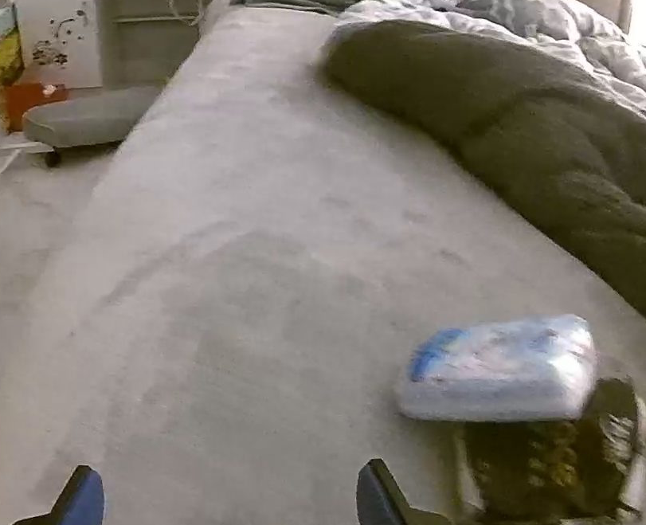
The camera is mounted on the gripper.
true distance the point at column 562, row 407 to the point at column 398, row 209	0.198 m
the point at column 14, row 160 vs the point at column 522, row 510 closest	the point at column 522, row 510
the point at column 328, row 242 distance from viewpoint	0.282 m
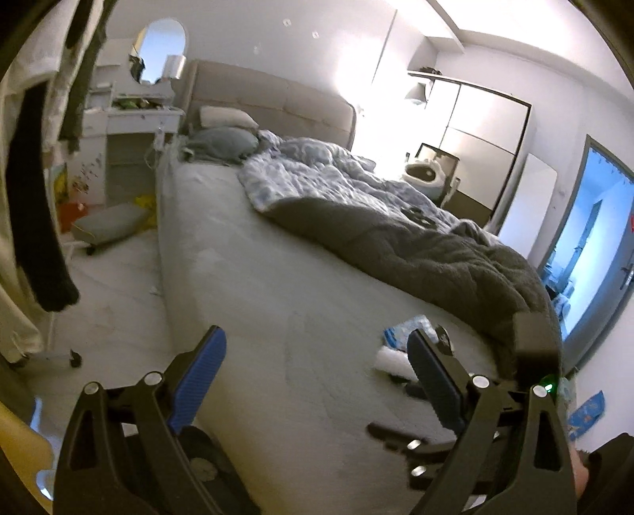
true distance the point at column 303, row 398 to the point at column 174, row 79	1.749 m
the point at column 421, row 447 vs the point at column 460, row 205 closest	the point at column 421, row 447
the point at column 377, row 413 distance from viewpoint	0.239 m
